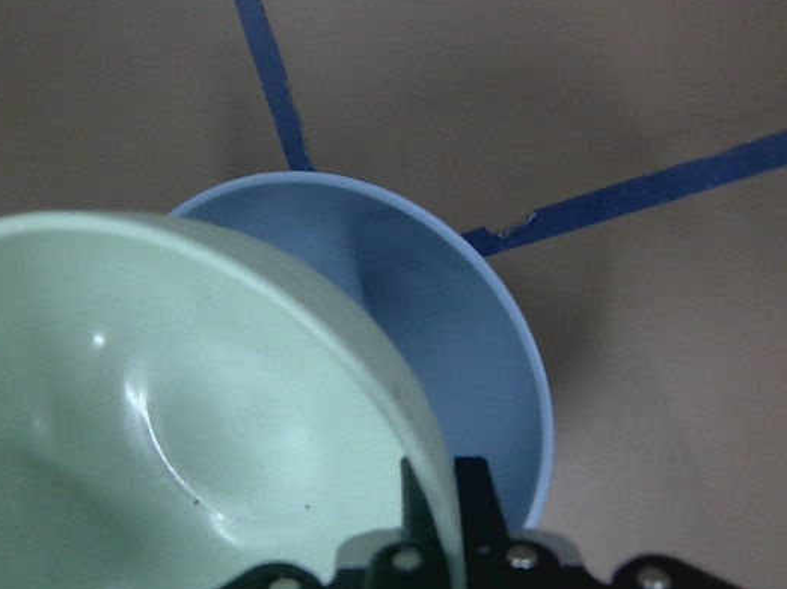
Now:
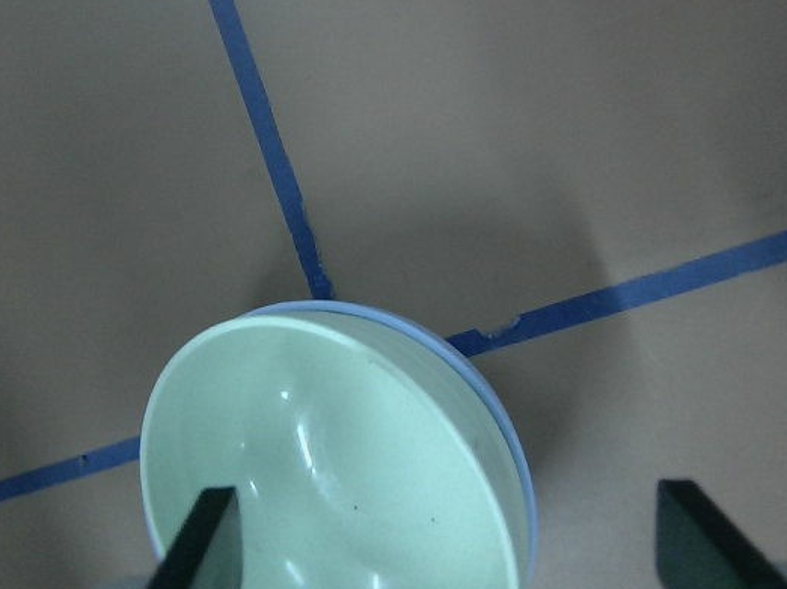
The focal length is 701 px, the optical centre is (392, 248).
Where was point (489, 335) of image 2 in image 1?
[499, 234]
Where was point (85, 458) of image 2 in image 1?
hidden
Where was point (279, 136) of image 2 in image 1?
[262, 3]
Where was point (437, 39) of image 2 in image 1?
out of view
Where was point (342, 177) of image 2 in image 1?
[334, 50]
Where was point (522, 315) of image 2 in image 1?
[538, 210]
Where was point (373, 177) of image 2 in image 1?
[369, 49]
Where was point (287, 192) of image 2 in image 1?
[269, 69]
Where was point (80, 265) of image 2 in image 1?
[35, 159]
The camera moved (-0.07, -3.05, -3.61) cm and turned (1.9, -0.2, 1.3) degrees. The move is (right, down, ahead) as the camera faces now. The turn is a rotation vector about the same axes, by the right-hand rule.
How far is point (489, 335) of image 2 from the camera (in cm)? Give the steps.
In image 1: (499, 234)
Lens distortion: small
With the camera's turn undone = (499, 234) rotated by (-1.9, 0.2, -1.3) degrees = (501, 255)
Parallax in y = 255 − 335 = -80 px
Pixels from centre = 255 − 248 = 7 px
Depth = (focal length × move down − pixels from centre × move ahead) ÷ parallax = (701 × (-3.05) − 7 × (-3.61)) ÷ (-80) = (-2138.05 − (-25.27)) ÷ (-80) = -2112.78 ÷ (-80) = 26.4 cm
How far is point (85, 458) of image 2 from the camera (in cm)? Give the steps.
In image 1: hidden, so can't triangulate
Depth by eye ≈ 32.2 cm
